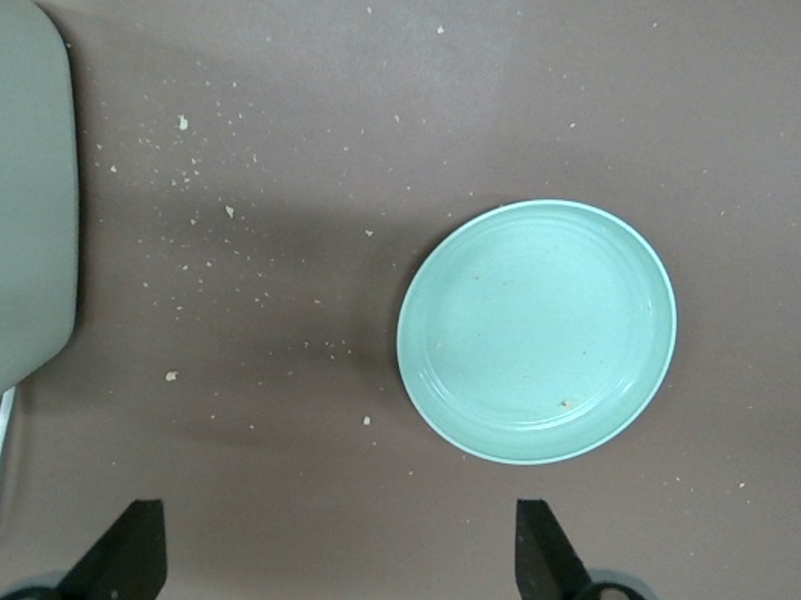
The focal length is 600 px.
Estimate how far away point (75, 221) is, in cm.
39.4
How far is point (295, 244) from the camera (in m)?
0.42
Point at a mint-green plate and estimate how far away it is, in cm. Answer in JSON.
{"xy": [536, 323], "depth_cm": 43.7}
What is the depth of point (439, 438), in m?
0.47
